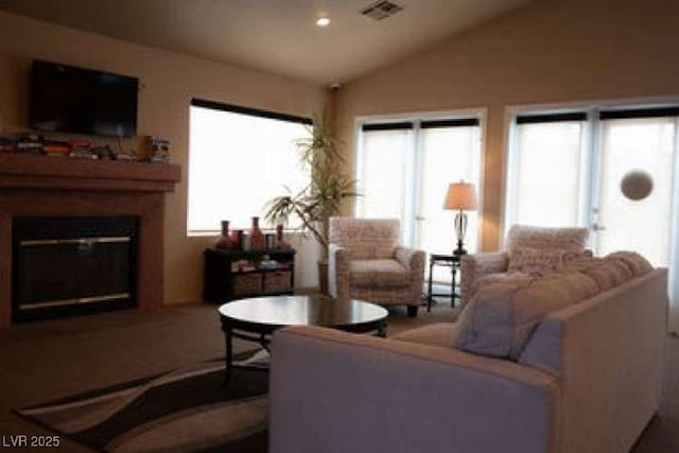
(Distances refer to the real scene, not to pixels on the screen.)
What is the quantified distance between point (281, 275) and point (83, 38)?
2.87m

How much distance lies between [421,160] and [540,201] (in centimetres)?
142

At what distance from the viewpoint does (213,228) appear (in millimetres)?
6305

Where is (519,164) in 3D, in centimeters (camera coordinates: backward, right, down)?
(-634, 184, -63)

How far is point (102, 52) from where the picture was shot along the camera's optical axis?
5215mm

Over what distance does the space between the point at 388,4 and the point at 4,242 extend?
3735mm

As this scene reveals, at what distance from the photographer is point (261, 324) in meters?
3.16

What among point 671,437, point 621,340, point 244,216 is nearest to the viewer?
point 621,340

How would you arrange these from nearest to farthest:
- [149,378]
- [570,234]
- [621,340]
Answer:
[621,340]
[149,378]
[570,234]

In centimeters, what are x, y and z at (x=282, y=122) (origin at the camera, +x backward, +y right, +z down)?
(-696, -64, -117)

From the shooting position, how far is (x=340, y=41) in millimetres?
6215

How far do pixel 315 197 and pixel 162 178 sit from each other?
1966mm

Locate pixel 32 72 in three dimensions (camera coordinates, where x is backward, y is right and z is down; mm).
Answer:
(-4723, -2346, -1175)

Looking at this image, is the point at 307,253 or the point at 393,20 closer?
the point at 393,20

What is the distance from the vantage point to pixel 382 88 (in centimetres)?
709

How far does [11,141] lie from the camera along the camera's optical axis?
4520mm

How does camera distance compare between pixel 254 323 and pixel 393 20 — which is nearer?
pixel 254 323

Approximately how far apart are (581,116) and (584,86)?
0.28m

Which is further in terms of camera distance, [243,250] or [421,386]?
[243,250]

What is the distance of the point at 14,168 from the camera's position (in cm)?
446

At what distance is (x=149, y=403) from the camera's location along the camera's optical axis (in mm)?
3109

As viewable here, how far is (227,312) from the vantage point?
3408mm

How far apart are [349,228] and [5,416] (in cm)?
384
